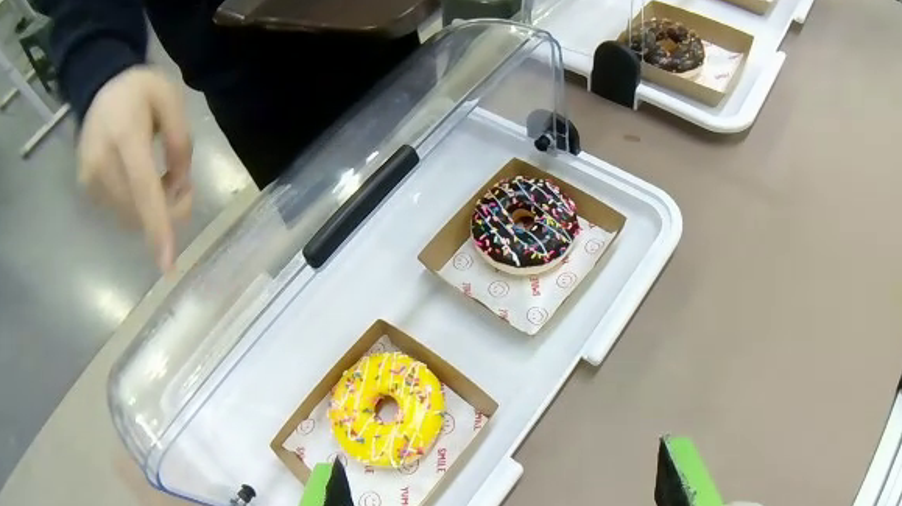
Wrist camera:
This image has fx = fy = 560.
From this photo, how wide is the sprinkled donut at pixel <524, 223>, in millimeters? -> ~90 mm
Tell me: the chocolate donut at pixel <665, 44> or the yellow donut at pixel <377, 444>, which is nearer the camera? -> the yellow donut
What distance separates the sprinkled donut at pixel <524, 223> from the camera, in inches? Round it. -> ~20 in
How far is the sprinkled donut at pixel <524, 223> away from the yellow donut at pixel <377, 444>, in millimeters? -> ~235 mm
